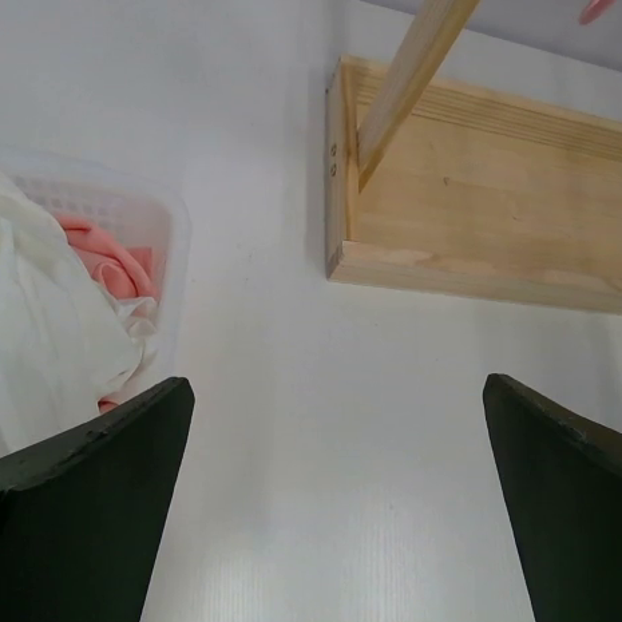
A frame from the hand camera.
How far across, left or right, is the skirt at (4, 321) from the jaws? (Unit: centimetres) -> The side-to-side move that centers the gripper on the skirt at (4, 321) is 18.4 cm left.
Estimate how far the basket at (173, 221) sits to the left or right of the gripper tips. (Unit: centimetres) -> The left/right displacement of the basket at (173, 221) relative to the tool tip is 11.7 cm left.
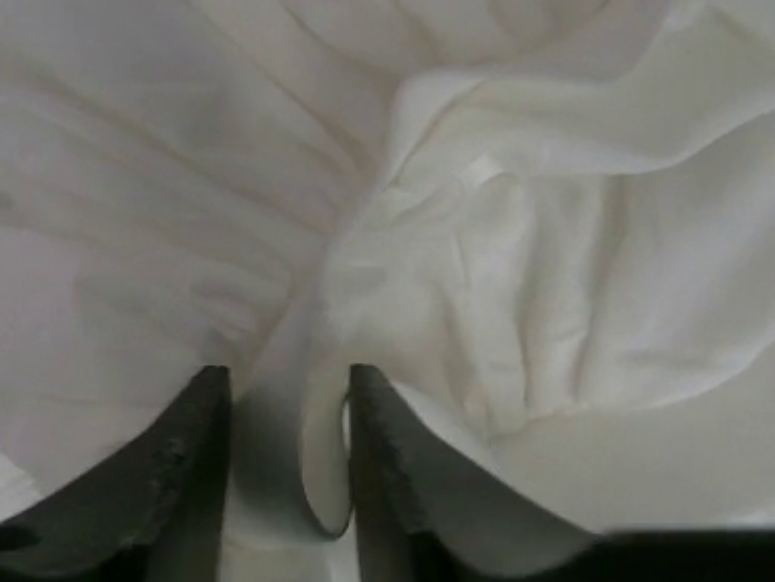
How far across, left or right, is the skirt at (145, 93) from the jaws? (Unit: centimetres) -> The side-to-side move that centers the gripper on the skirt at (145, 93) is 3.2 cm left.
